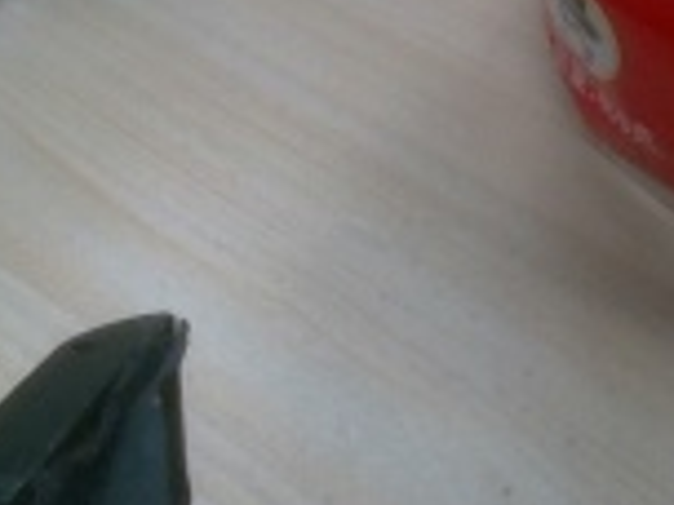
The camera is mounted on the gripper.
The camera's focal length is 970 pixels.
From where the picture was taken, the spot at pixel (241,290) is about 16.3 cm away.
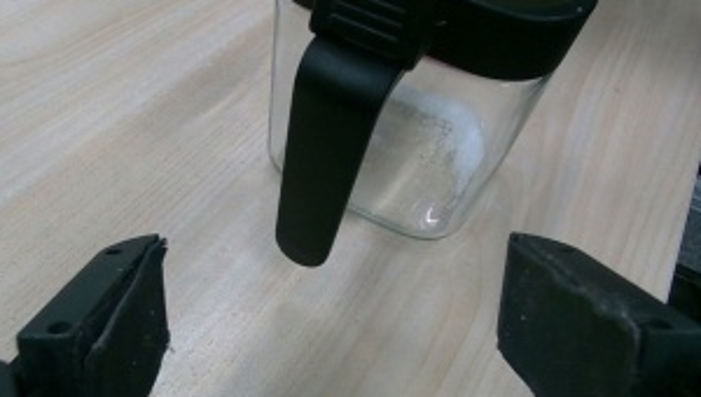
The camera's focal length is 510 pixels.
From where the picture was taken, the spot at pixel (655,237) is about 19.0 cm away.
